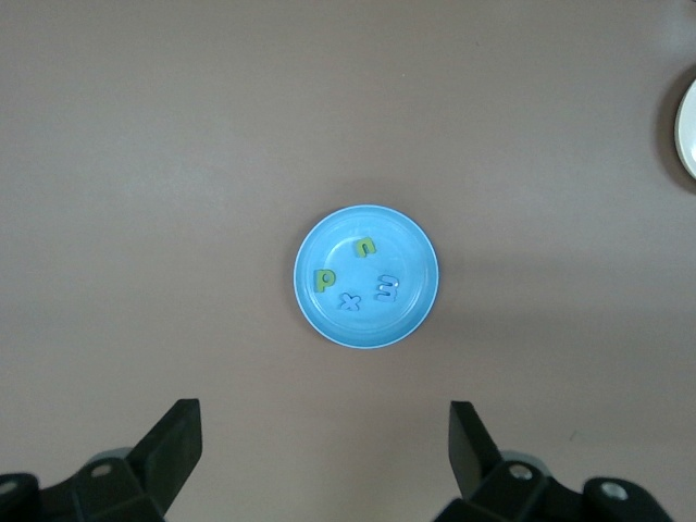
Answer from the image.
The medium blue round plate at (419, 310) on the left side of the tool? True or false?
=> false
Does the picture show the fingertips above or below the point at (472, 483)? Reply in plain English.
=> The fingertips appear above the point at (472, 483) in the picture.
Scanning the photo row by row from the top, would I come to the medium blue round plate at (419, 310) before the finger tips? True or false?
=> True.
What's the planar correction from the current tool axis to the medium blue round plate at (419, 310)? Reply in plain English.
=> The alignment correction needed for the medium blue round plate at (419, 310) in the end effector's frame is 10.5 cm right and 3.8 cm down.
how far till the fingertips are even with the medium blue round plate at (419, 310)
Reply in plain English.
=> Along where the gripper points, the separation between its tips and the medium blue round plate at (419, 310) is 42.8 cm.
